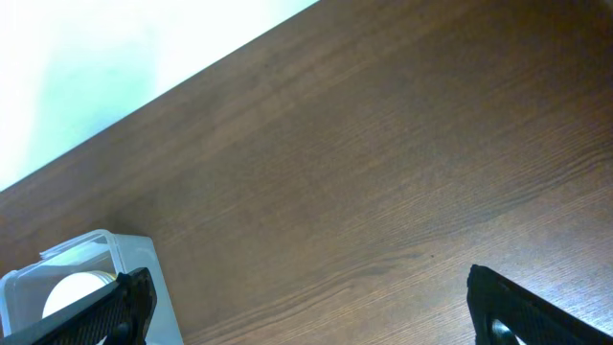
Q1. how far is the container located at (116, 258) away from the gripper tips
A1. 392 mm

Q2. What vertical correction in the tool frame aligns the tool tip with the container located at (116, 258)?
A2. 195 mm down

